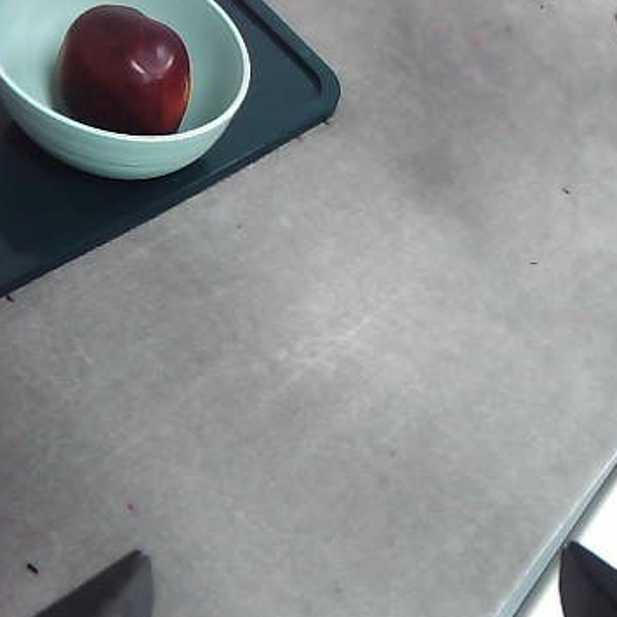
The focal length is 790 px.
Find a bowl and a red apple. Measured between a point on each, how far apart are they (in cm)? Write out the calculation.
Bowl: pixel (30, 4), depth: about 37.8 cm
Red apple: pixel (124, 70), depth: about 36.3 cm
Gap in the image plane: about 6.1 cm
Depth gap = 37.8 - 36.3 = 1.5 cm
Total distance = sqrt(gap in the image plane^2 + depth gap^2) = sqrt(6.1^2 + 1.5^2) = 6.3 cm
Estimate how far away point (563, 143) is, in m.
0.545
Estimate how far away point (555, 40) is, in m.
0.597
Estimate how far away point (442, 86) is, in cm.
52.7
